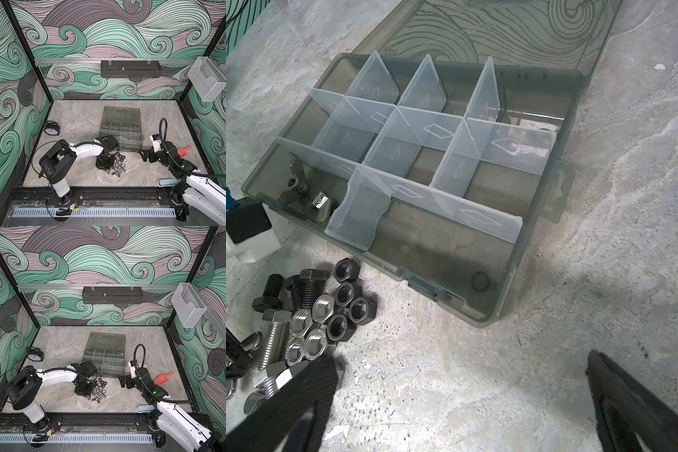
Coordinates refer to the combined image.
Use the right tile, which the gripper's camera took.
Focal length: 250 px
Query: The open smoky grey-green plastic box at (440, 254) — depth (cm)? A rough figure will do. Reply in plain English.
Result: The open smoky grey-green plastic box at (440, 254) has a depth from the camera of 23 centimeters.
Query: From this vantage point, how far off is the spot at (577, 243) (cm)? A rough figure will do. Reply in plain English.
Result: The camera is separated from the spot at (577, 243) by 20 centimeters.
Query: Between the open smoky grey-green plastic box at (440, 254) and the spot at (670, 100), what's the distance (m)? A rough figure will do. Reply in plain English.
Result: The straight-line distance between the open smoky grey-green plastic box at (440, 254) and the spot at (670, 100) is 0.24 meters.
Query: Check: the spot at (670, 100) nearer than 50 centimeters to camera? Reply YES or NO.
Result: YES
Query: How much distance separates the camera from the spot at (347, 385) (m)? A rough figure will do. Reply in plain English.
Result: In this image, the depth of the spot at (347, 385) is roughly 0.22 meters.
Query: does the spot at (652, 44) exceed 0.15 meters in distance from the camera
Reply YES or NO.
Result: YES
